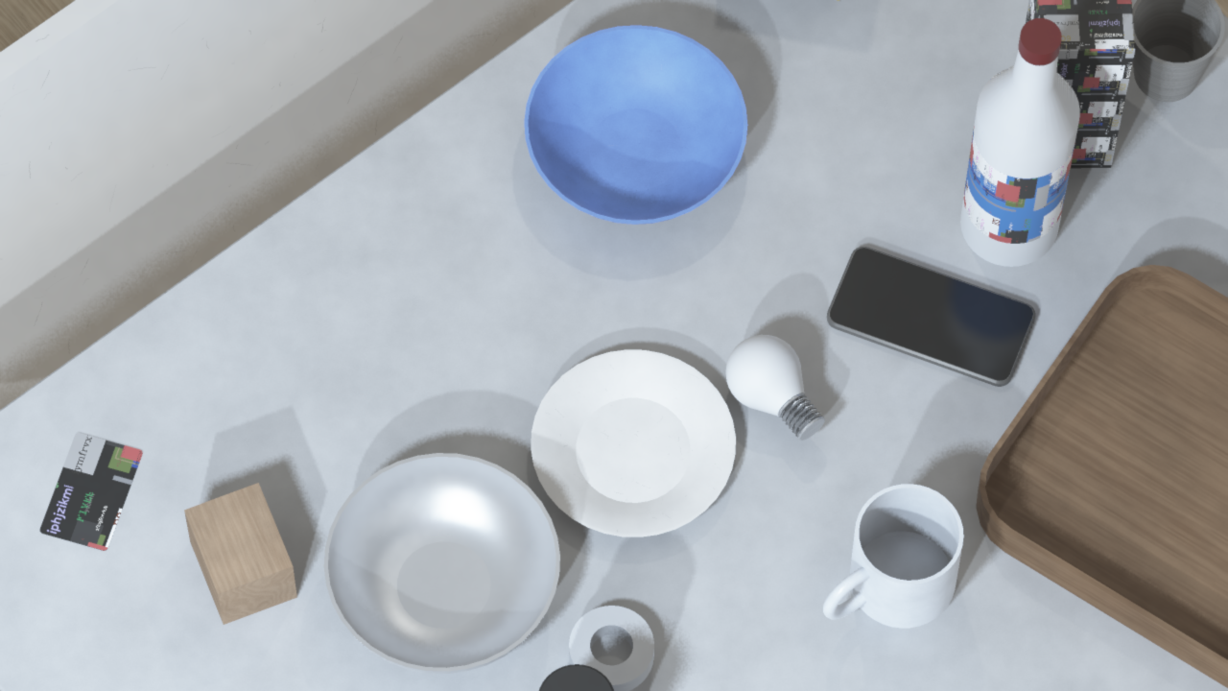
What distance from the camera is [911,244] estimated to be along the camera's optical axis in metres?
3.907

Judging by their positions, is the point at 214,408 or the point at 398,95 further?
the point at 398,95

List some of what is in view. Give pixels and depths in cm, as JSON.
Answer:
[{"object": "cup", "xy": [1174, 45], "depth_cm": 397.6}]

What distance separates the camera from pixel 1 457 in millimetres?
3829

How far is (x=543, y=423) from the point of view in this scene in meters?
3.825

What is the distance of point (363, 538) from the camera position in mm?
3782

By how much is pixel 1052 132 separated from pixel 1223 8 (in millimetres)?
1294

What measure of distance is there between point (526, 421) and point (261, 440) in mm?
201

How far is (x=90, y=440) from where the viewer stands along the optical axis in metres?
3.834

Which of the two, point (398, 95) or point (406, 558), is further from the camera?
point (398, 95)

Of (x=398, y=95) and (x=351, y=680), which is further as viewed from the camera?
(x=398, y=95)

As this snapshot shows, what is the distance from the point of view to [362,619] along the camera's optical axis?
147.77 inches

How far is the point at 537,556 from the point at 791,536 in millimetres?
193

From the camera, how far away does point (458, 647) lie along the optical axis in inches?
147.91

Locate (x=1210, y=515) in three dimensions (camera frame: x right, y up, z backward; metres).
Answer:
(0.448, -0.128, -3.809)

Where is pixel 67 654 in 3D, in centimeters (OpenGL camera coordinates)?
(-40.5, -22.9, -376.2)

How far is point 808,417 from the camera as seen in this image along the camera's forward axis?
12.469ft

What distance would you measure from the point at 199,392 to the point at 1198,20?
2.707 feet
